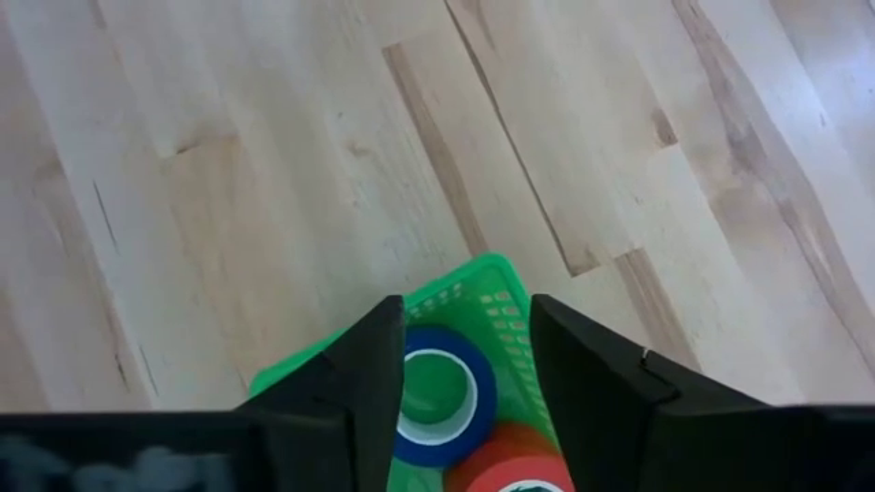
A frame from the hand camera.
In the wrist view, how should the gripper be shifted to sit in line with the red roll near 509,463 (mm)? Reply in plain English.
Go 20 millimetres to the right and 94 millimetres down.
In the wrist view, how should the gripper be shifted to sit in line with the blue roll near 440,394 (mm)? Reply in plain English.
Go 8 millimetres to the left and 92 millimetres down.
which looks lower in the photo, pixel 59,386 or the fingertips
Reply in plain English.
In the photo, pixel 59,386 appears lower than the fingertips.
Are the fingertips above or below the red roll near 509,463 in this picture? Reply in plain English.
In the picture, the fingertips are above the red roll near 509,463.
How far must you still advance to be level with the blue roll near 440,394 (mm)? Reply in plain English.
Close to 86 millimetres.
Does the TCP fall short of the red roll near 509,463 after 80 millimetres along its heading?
No.
